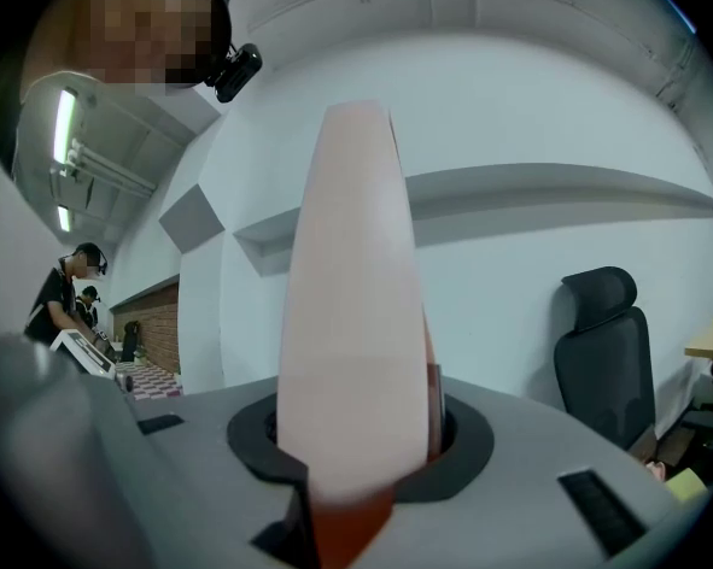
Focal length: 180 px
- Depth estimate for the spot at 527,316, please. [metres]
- 0.43 m
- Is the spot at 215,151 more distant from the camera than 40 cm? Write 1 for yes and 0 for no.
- 1
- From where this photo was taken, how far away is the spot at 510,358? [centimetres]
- 43 cm
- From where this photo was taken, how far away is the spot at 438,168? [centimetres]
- 41 cm
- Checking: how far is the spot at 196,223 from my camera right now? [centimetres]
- 60 cm
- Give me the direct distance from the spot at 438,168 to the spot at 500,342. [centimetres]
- 54 cm
